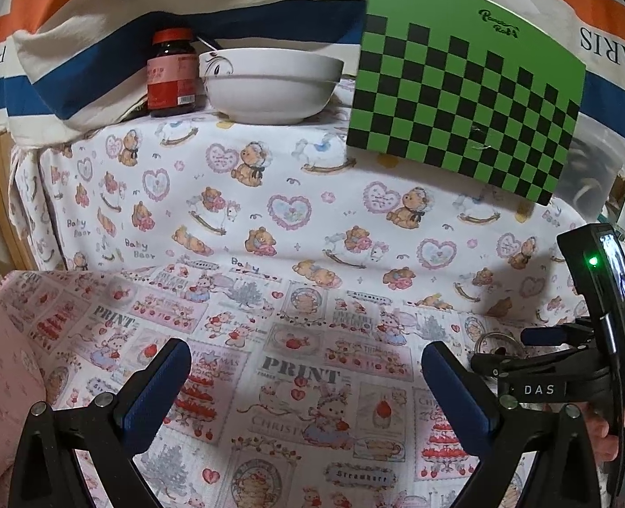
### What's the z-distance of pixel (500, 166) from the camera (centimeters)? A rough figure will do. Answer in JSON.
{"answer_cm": 15}

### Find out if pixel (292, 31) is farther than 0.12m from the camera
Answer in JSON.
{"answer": true}

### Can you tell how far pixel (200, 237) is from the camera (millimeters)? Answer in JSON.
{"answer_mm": 252}

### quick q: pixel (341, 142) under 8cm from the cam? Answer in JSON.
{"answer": false}

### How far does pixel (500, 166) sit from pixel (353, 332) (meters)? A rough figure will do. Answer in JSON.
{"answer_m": 0.17}

